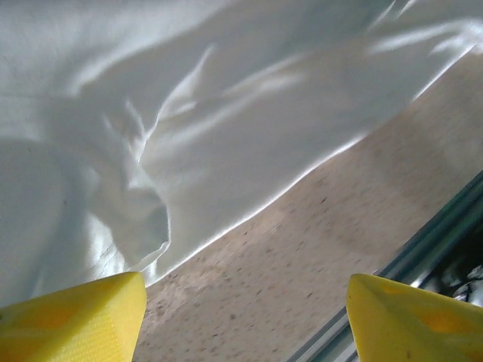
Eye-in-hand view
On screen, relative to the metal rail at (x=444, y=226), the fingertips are lower.
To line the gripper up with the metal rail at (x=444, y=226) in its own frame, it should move 8.9 inches right and 4.9 inches down.
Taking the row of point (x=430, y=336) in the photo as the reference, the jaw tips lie above it.
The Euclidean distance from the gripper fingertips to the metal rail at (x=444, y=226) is 13.0 inches.
